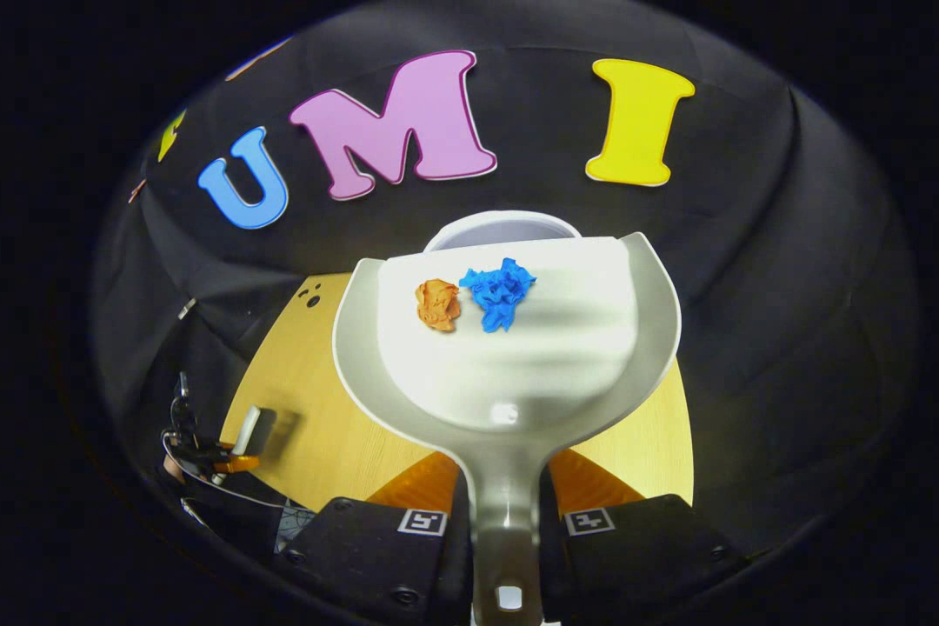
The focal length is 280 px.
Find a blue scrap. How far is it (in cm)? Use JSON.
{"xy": [496, 293], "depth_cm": 16.8}
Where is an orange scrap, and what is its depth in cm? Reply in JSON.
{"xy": [437, 303], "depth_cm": 16.5}
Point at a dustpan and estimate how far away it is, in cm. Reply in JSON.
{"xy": [553, 364], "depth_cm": 15.4}
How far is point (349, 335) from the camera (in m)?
0.15
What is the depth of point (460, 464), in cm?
10.5
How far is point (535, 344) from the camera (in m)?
0.16
